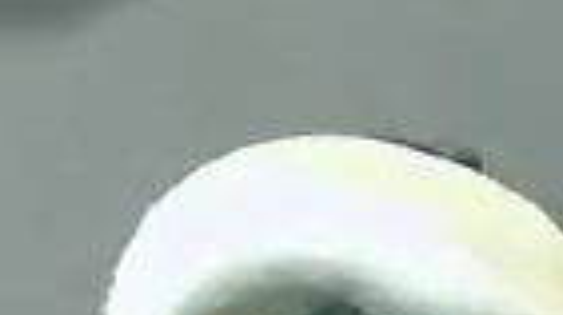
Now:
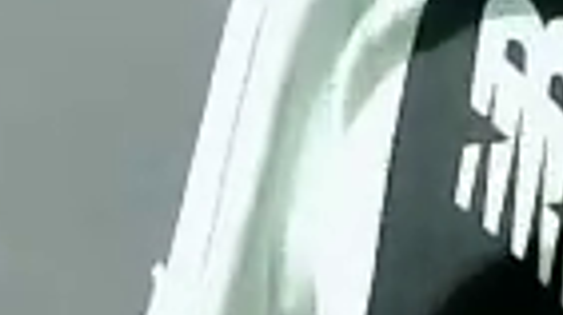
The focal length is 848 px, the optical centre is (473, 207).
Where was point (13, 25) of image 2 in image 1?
out of view
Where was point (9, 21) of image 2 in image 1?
out of view
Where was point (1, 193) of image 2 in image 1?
out of view
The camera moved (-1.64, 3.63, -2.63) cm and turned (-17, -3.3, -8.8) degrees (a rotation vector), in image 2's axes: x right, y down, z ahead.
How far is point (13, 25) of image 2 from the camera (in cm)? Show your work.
Same point in image 1: out of view, so can't triangulate
Estimated depth ≈ 21.8 cm
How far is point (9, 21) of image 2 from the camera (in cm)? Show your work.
Same point in image 1: out of view, so can't triangulate
Estimated depth ≈ 21.8 cm
